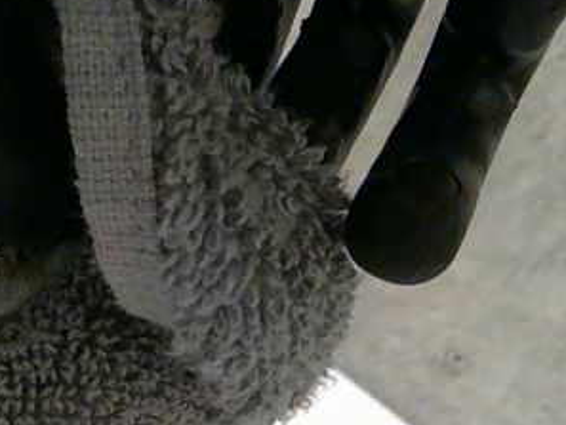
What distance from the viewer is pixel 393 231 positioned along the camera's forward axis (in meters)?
0.11

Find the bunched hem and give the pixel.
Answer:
[191, 256]

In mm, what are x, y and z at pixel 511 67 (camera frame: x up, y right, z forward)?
(21, 34, 122)

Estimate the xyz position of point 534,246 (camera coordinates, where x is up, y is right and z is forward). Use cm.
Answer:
(-3.0, 20.4, 65.4)

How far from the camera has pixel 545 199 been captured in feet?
2.13

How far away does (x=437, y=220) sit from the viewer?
11.0cm

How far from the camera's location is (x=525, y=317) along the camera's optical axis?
658mm

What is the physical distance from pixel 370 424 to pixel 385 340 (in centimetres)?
8.2

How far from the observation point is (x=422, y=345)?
0.69 m

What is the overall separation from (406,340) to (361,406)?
7.4 cm

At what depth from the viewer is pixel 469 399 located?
2.220 feet

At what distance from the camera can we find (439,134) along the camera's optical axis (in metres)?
0.12

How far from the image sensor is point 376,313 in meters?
0.71
